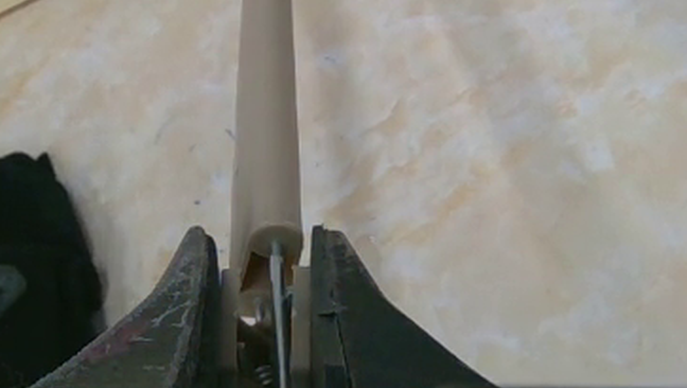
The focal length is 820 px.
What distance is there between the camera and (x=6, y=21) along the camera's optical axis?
57.8 cm

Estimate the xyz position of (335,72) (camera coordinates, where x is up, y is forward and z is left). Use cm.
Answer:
(6.5, 43.0, 0.5)

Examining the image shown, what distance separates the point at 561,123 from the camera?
0.364 metres

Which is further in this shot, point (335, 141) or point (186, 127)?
point (186, 127)

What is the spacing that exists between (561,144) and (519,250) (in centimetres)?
5.1

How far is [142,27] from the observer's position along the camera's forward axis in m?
0.511

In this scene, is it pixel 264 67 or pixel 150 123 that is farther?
pixel 150 123

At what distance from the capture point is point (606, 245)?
335 millimetres

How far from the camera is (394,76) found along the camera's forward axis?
1.352 feet

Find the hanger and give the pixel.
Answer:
[265,53]

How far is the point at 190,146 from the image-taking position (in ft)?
1.486

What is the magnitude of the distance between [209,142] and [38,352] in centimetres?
13.9

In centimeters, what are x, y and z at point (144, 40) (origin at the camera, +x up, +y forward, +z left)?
(9.7, 50.6, 12.6)

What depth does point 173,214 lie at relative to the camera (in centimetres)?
43.9

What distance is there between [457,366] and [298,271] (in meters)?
0.059

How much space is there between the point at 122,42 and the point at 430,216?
0.829 feet

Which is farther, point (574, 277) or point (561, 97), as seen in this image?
point (561, 97)

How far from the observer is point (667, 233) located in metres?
0.327
